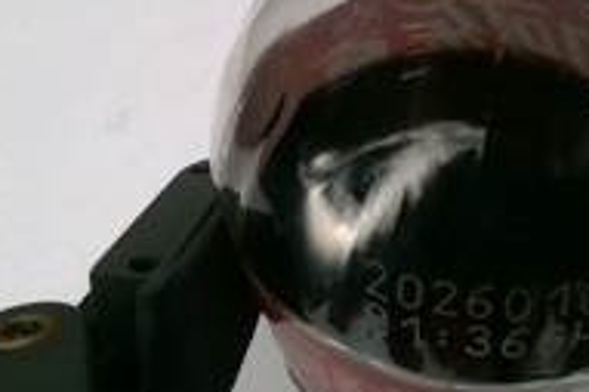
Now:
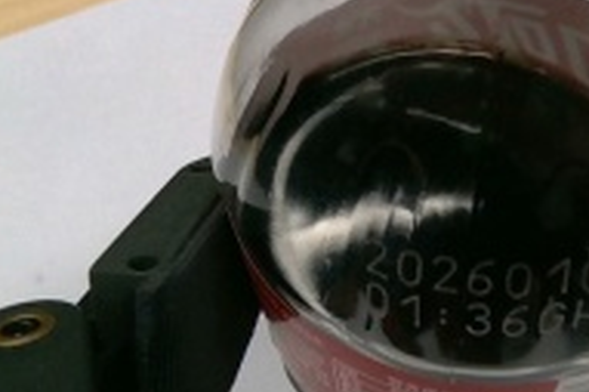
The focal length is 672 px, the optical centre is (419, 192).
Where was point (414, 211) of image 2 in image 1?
moved
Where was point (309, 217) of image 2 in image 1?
moved
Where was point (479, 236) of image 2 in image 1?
moved
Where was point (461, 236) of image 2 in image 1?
moved
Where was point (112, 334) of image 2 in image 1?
on the gripper
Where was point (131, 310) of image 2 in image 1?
on the gripper
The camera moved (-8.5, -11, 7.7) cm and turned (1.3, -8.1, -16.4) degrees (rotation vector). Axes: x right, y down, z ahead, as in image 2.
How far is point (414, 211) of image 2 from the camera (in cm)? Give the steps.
Match in image 1: it moved, so can't triangulate
Depth by eye ≈ 6.6 cm
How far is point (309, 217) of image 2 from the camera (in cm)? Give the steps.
Match in image 1: it moved, so can't triangulate
Depth by eye ≈ 7.0 cm
